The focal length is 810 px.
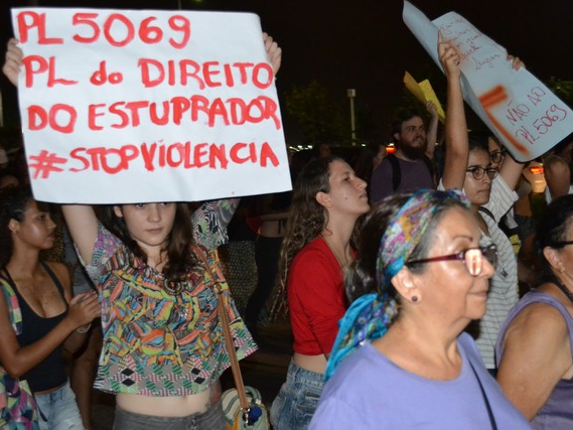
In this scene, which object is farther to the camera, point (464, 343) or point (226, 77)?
point (226, 77)

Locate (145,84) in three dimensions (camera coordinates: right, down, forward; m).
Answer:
(-0.59, -0.55, 3.41)

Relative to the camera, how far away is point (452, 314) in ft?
7.83

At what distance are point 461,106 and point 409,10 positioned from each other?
2.53 ft

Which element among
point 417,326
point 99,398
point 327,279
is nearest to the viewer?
point 417,326

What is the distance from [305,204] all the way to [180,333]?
48.3 inches

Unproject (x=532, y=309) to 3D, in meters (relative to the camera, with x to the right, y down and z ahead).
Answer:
(0.92, 0.36, 3.05)

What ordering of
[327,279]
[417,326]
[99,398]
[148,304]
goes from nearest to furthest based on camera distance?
[417,326] → [148,304] → [327,279] → [99,398]

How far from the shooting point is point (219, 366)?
348cm

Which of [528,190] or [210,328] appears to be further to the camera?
[528,190]

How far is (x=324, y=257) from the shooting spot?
3.99 m

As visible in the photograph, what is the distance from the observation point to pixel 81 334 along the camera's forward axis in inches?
192

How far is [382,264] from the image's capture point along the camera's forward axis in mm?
2407

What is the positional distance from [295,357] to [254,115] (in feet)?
3.99

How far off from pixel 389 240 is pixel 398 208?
106mm

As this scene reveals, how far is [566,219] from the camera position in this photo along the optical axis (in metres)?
3.33

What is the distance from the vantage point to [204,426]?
341 cm

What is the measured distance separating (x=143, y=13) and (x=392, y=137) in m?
4.48

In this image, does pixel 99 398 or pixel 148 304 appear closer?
pixel 148 304

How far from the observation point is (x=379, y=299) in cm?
249

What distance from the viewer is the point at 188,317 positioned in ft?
11.0

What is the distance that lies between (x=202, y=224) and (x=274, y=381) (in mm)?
4094

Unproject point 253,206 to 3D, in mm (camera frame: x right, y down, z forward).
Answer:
(-374, -91, 9166)
